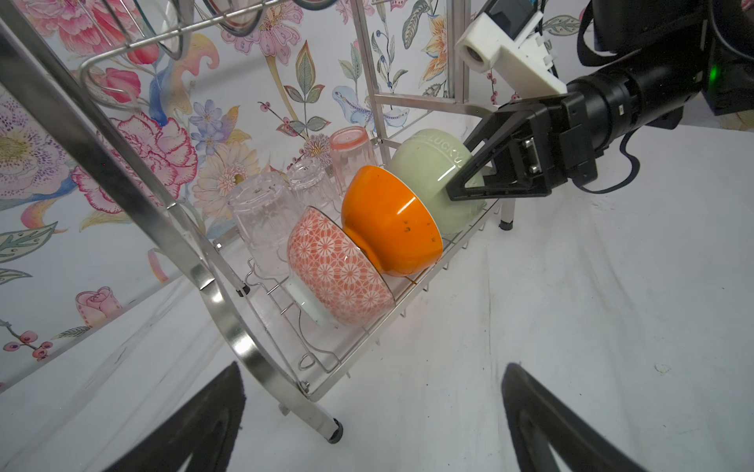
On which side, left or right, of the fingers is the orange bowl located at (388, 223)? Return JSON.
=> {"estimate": "right"}
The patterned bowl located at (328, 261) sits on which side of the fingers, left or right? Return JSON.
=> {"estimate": "left"}
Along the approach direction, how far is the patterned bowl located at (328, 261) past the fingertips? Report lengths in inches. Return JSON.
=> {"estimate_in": 4.2}
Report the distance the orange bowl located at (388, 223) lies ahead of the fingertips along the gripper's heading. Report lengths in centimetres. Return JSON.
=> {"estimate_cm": 14.0}
